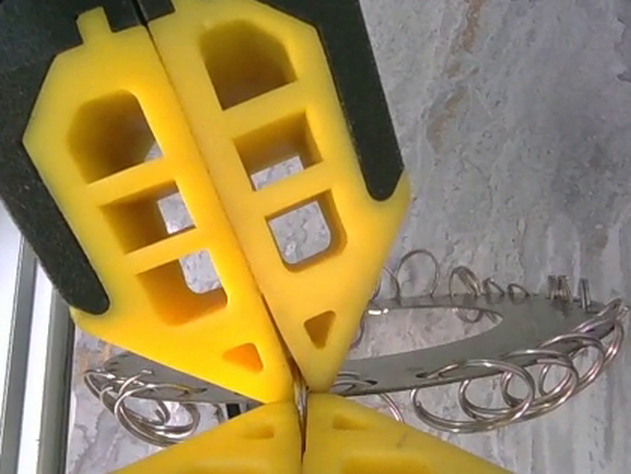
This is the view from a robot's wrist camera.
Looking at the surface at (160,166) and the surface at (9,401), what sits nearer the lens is the surface at (160,166).
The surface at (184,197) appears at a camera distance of 79 mm.
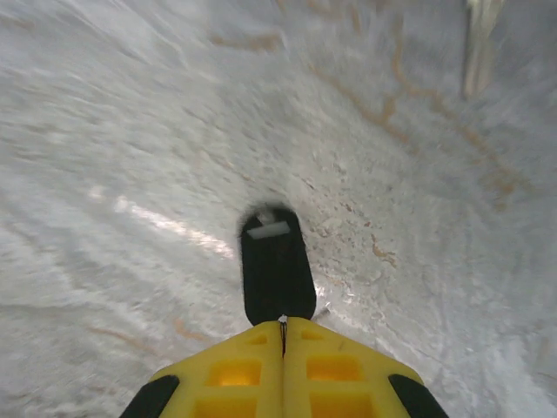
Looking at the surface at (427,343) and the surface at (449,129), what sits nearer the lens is the surface at (449,129).
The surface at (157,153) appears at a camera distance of 125 mm.
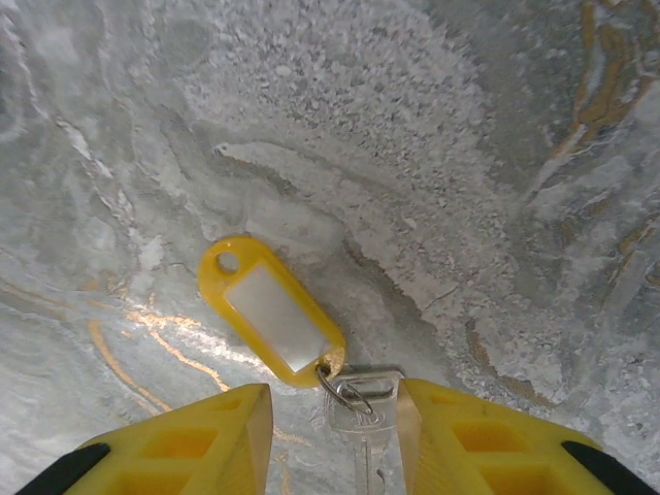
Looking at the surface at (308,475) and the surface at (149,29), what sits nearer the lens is the surface at (149,29).
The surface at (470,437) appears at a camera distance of 72 mm.
